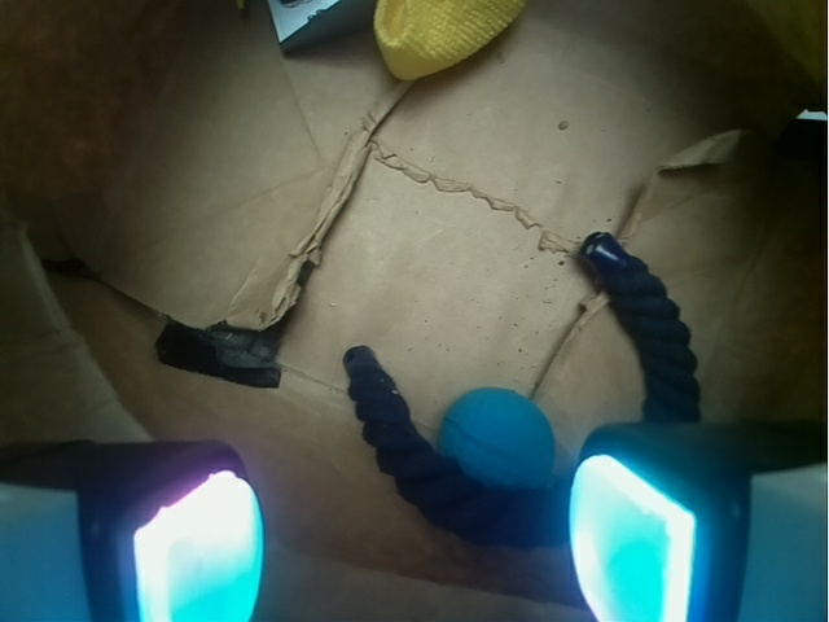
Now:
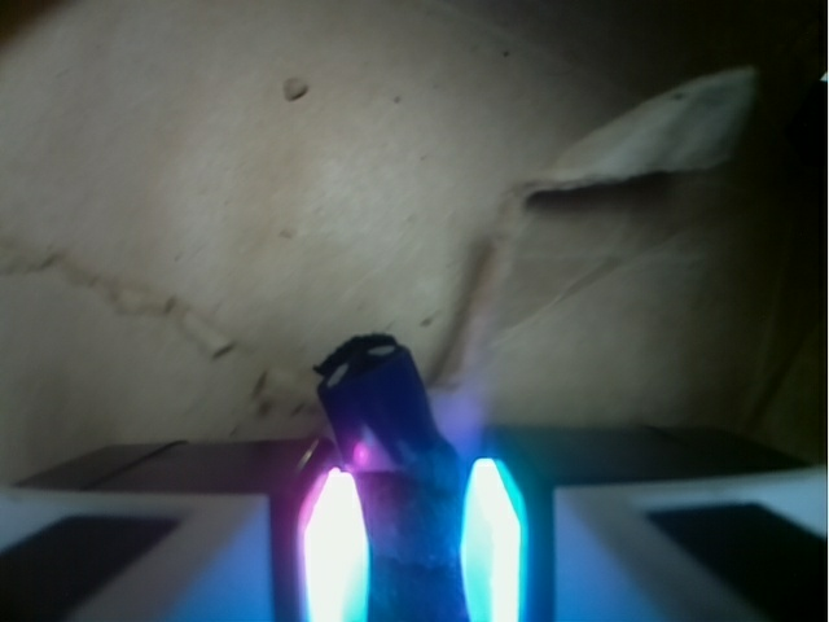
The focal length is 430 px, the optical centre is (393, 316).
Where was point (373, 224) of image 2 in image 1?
[589, 181]
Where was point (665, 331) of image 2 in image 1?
[710, 229]
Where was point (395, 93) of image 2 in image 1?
[601, 127]
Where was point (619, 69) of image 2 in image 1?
[699, 117]
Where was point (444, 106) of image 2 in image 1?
[621, 133]
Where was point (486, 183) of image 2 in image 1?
[637, 166]
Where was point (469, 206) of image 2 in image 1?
[630, 175]
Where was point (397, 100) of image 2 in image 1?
[601, 130]
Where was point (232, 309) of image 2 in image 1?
[533, 212]
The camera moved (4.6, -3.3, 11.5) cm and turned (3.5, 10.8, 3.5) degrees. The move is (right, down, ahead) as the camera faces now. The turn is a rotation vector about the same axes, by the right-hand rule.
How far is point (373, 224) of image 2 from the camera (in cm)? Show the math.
Same point in image 1: (589, 181)
Lens distortion: small
Without the rotation = (589, 181) rotated by (-3.5, -10.8, -3.5) degrees = (489, 208)
Disparity in x = 489 - 373 = 116 px
Pixels from centre = 489 - 393 = 96 px
Depth = (focal length × move right - pixels from centre × move ahead) / disparity = (430 × 4.6 - 96 × 11.5) / 116 = (1978 - 1104) / 116 = 874 / 116 = 7.5 cm
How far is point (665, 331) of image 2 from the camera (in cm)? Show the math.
Same point in image 1: (710, 229)
Lens distortion: too large to triangulate
Depth by eye ≈ 6.7 cm
